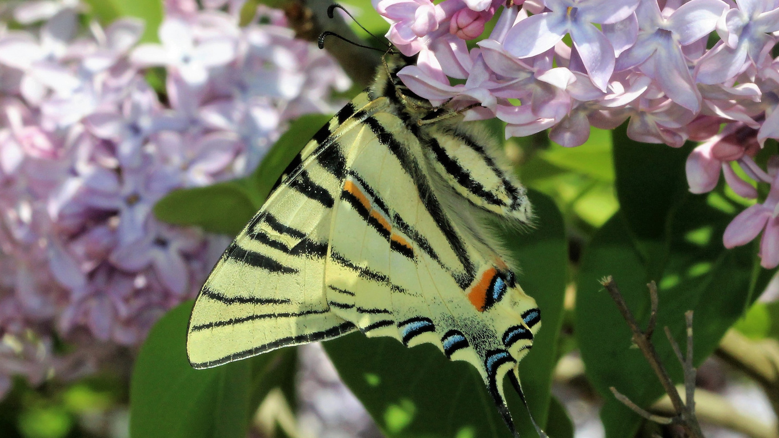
- Depth to the butterfly near x=379, y=246, please. Use centimeters.
- Roughly 16.5 cm.
- What's the z-distance of the green leaf near x=459, y=393 from the camera (centimeters)?
- About 17.3 cm from the camera.
